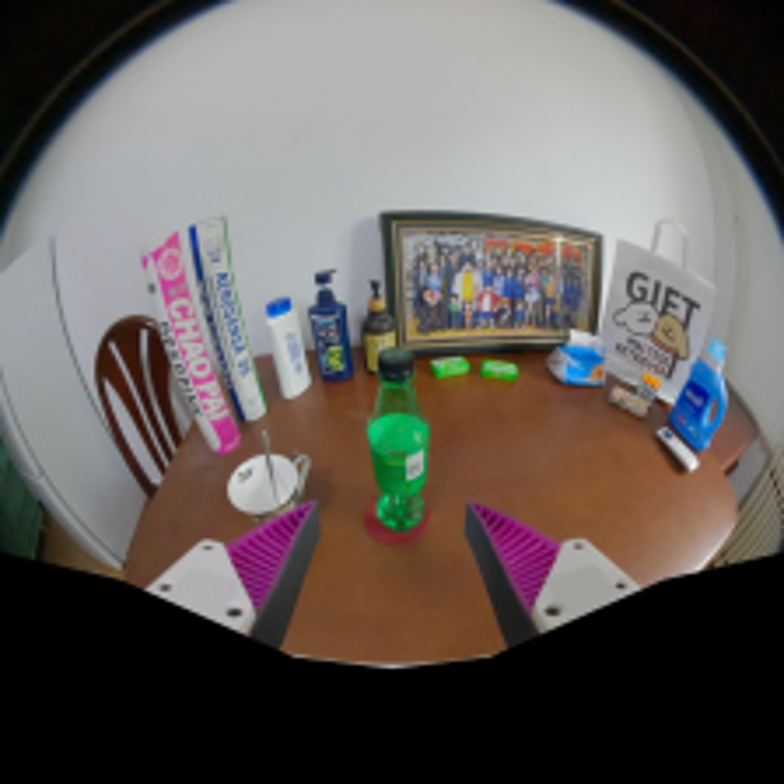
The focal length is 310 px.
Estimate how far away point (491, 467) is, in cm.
45.9
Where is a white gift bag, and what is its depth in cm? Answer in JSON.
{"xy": [645, 323], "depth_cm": 53.6}
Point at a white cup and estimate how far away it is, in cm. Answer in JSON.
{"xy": [250, 488], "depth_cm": 36.2}
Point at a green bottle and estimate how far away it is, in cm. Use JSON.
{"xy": [397, 435], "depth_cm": 27.1}
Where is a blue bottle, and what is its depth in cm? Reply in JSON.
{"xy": [327, 316], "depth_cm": 58.7}
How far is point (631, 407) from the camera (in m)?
0.530
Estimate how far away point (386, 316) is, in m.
0.634
